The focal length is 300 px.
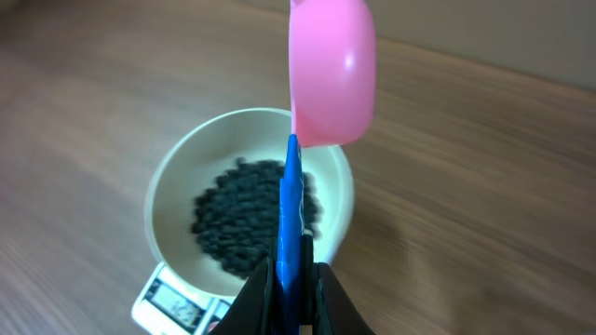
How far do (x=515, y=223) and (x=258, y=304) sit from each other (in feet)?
1.083

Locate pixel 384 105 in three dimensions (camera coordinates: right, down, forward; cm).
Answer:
(11.6, -7.9, 39.0)

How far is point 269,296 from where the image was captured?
7.2 cm

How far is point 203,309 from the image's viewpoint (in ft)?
0.937

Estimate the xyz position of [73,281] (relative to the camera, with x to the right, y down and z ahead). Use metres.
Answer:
(-0.251, 0.130, 0.338)

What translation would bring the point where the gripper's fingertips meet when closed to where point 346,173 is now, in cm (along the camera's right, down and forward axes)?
(4.2, -3.0, 14.6)

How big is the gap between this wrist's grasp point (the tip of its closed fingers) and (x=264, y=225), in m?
0.185

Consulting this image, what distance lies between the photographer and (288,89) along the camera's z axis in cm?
42.6

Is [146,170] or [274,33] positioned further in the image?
[274,33]

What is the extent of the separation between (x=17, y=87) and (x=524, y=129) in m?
0.769

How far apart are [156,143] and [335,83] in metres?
0.362

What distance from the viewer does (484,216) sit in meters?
0.309

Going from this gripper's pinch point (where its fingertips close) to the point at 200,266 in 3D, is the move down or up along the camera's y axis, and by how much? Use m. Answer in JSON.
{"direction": "down", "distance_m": 0.052}

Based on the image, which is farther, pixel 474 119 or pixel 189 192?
pixel 474 119

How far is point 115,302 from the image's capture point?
0.320 m

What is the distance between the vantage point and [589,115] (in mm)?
344

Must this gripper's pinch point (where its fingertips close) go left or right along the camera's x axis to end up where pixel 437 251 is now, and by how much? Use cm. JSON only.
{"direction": "right", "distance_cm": 14.2}

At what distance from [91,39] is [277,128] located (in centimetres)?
48.5

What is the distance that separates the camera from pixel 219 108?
428 mm

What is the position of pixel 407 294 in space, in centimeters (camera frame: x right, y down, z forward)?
(10.7, 12.2, 28.6)

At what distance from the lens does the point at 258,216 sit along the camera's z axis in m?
0.279

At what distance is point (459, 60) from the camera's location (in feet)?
1.337

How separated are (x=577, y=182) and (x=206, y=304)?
1.303 feet

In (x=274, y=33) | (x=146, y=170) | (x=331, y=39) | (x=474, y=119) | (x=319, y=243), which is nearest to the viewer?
(x=331, y=39)

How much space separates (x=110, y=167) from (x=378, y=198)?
35.1 cm

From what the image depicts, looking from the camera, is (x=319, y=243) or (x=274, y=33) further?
(x=274, y=33)

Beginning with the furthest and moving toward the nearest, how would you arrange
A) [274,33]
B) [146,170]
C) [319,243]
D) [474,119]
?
[274,33] > [146,170] > [474,119] > [319,243]
